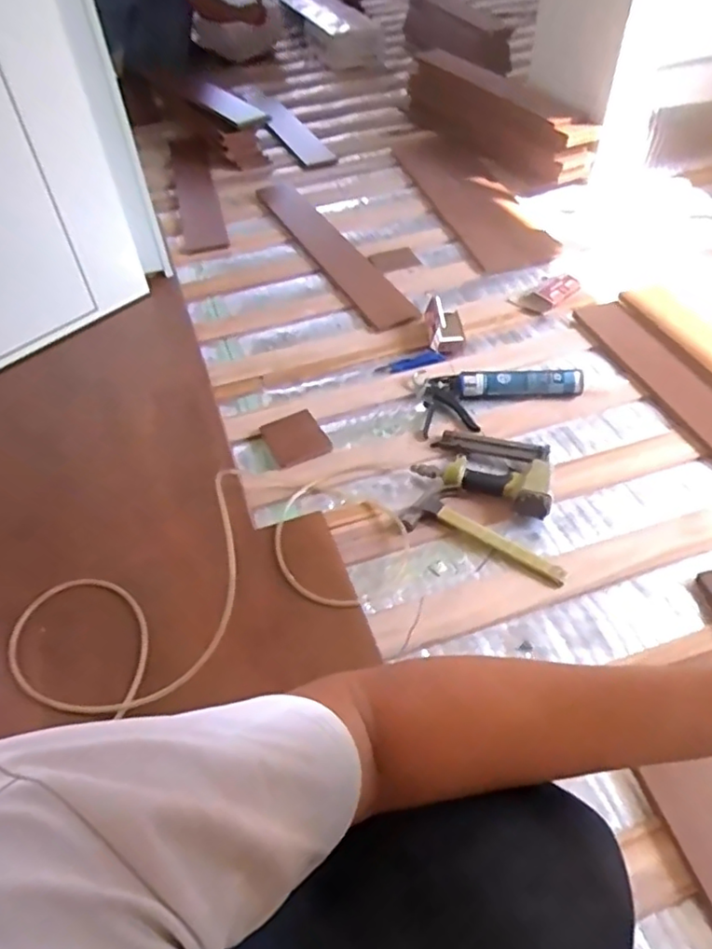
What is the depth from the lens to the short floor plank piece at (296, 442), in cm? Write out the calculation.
Edges: (267, 449), (321, 428)
Physical size across the line of sight ≈ 12.0 cm
Apparent size = √((321 - 267)² + (449 - 428)²) = 58 px
Focal length ≈ 630 px
Depth = focal length · physical size / apparent size = 630 · 12.0 / 58 = 130.3 cm
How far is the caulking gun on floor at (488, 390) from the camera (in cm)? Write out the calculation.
Edges: (423, 406), (583, 389)
Physical size across the line of sight ≈ 35.1 cm
Apparent size = √((583 - 423)² + (406 - 389)²) = 161 px
Depth = focal length · physical size / apparent size = 630 · 35.1 / 161 = 137.3 cm
